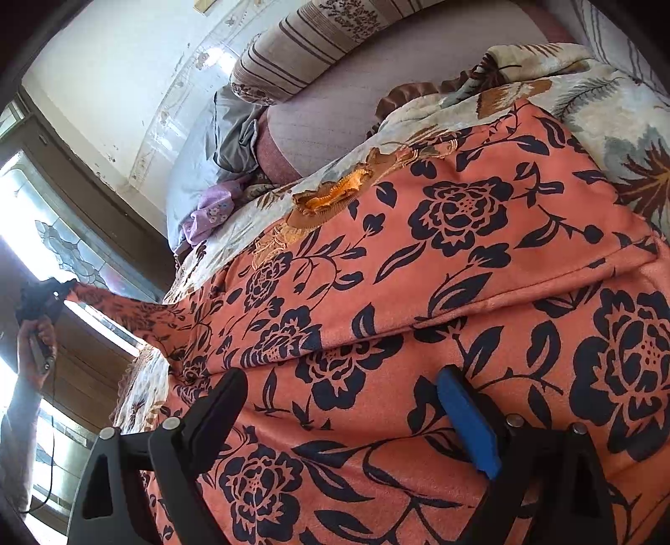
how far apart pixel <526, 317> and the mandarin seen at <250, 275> Not in frame
How far is pixel <128, 267> from me, looking through this camera? Around 35.4 in
